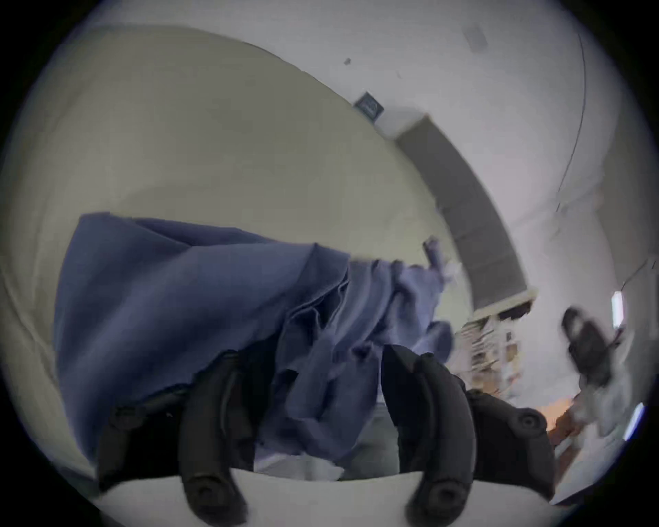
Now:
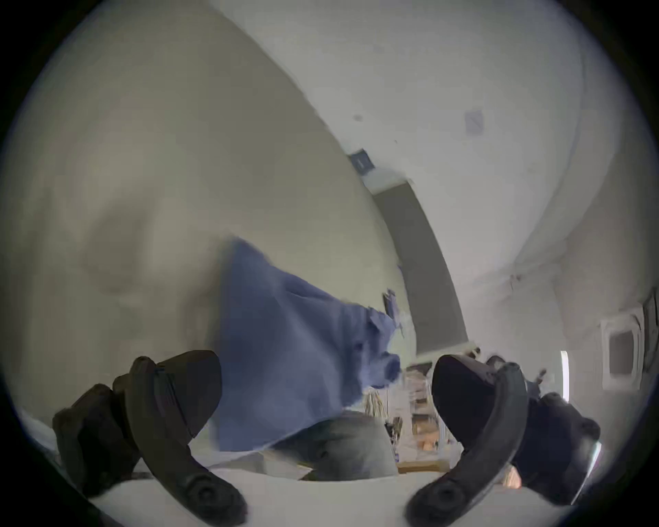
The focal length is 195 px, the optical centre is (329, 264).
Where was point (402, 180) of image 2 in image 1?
[421, 117]
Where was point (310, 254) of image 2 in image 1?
[282, 196]
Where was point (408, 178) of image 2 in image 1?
[425, 112]
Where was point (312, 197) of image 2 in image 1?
[288, 132]
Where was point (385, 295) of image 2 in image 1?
[427, 245]
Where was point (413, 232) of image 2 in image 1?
[446, 170]
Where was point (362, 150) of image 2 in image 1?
[367, 94]
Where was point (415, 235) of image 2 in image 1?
[449, 172]
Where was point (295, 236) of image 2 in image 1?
[248, 176]
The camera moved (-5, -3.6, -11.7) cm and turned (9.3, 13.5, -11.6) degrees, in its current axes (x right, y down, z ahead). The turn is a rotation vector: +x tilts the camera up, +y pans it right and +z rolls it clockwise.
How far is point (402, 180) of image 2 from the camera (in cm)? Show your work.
Match in image 1: (421, 117)
Lens distortion: too large to triangulate
Depth ≈ 133.8 cm
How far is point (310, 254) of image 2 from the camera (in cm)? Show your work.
Match in image 1: (282, 196)
Lens distortion: small
Without the rotation = (282, 196) rotated by (-9.3, -13.5, 11.6) degrees = (246, 213)
Shift in x = 246 - 310 = -64 px
Pixels from centre = 246 - 329 = -83 px
Depth = (focal length × move right - pixels from centre × move ahead) / shift = (195 × (-5) - (-83) × (-11.7)) / (-64) = (-975 - 971.1) / (-64) = -1946.1 / (-64) = 30.4 cm
